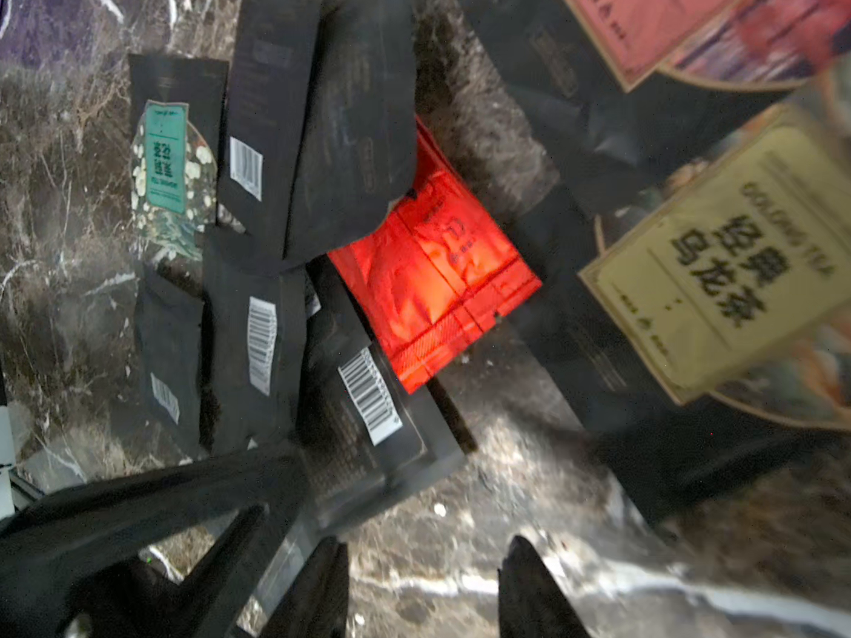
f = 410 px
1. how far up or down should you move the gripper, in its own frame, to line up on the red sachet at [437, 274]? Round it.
5 cm up
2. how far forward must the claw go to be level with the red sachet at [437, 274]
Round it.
5 cm
